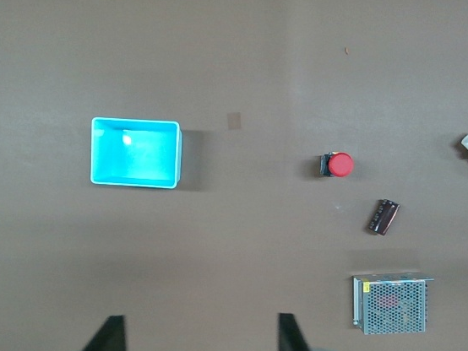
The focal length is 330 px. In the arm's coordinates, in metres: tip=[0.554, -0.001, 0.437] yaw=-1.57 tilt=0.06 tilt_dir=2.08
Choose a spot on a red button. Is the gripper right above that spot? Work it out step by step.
Red button: pixel (341, 162)
Where the gripper would land: (230, 208)
Gap right in the image: about 0.179 m
Gap up in the image: about 0.082 m
Image right, in the arm's axes = (cos(yaw), sin(yaw)) = (cos(-1.57), sin(-1.57)) = (0.001, -1.000)
Image up, in the arm's axes = (-sin(yaw), cos(yaw)) = (1.000, 0.001)
Move = gap right * image right + gap up * image up = 0.179 * (0.001, -1.000) + 0.082 * (1.000, 0.001) = (0.082, -0.179) m
New position = tip + move = (0.554, -0.001) + (0.082, -0.179) = (0.636, -0.180) m
Length of the move = sqrt(0.082^2 + (-0.179)^2) = 0.197 m
Lined up (within 0.02 m)? 0.197 >= 0.02, so no
